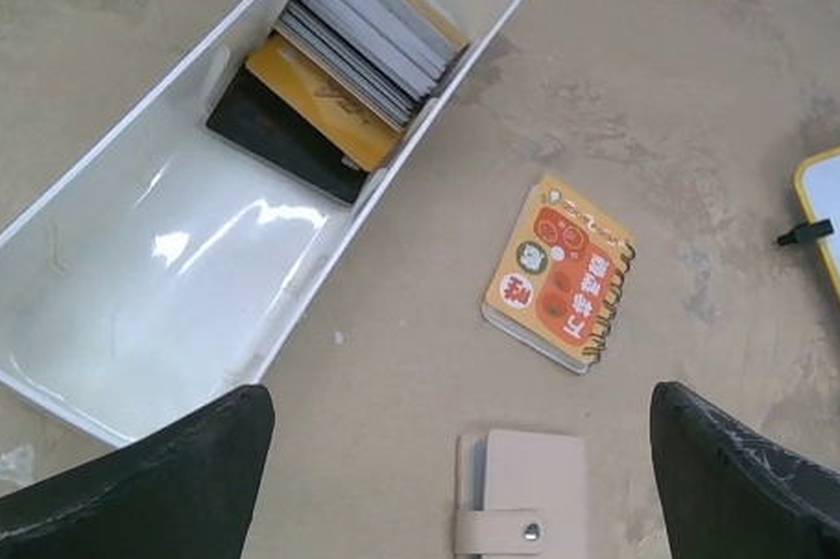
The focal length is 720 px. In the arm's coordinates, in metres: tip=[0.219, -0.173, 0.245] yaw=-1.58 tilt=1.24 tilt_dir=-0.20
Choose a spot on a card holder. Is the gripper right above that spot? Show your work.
Card holder: pixel (519, 526)
Going straight down, the gripper lands at: (241, 485)
Gap right in the image ≈ 0.139 m
Gap up in the image ≈ -0.017 m
Image right, in the arm's axes = (cos(yaw), sin(yaw)) = (cos(-1.58), sin(-1.58)) = (-0.009, -1.000)
Image up, in the arm's axes = (-sin(yaw), cos(yaw)) = (1.000, -0.009)
Move = gap right × image right + gap up × image up = 0.139 × (-0.009, -1.000) + (-0.017) × (1.000, -0.009) = (-0.018, -0.139) m
New position = tip + move = (0.219, -0.173) + (-0.018, -0.139) = (0.201, -0.312) m
Distance to move = √((-0.018)² + (-0.139)²) = 0.140 m
Lined up (within 0.02 m)? 0.140 ≥ 0.02, so no
